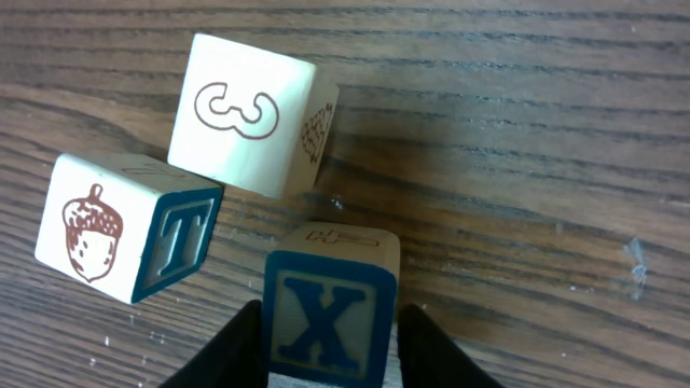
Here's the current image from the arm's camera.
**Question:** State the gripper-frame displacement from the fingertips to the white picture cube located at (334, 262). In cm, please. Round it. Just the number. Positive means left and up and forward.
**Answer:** (+0, +3, -1)

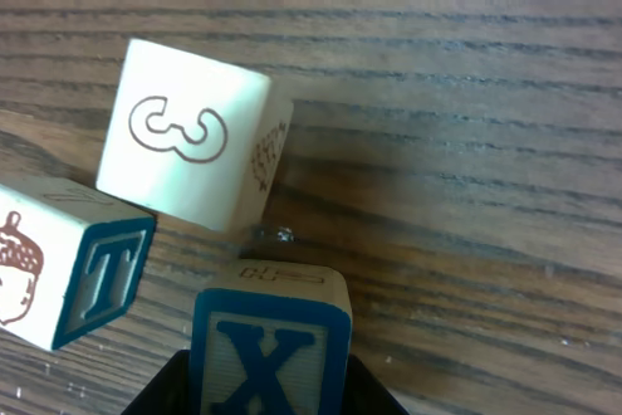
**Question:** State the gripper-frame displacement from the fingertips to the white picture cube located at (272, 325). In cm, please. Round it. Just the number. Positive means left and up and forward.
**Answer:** (+0, +2, -1)

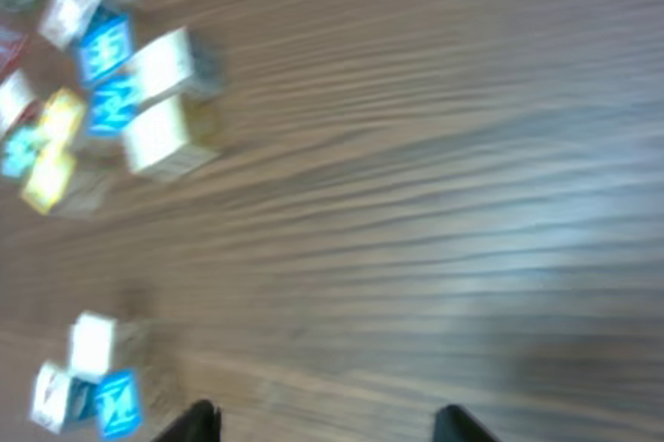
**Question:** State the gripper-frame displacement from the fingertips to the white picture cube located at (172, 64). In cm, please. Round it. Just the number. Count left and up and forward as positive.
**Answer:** (+9, +5, +20)

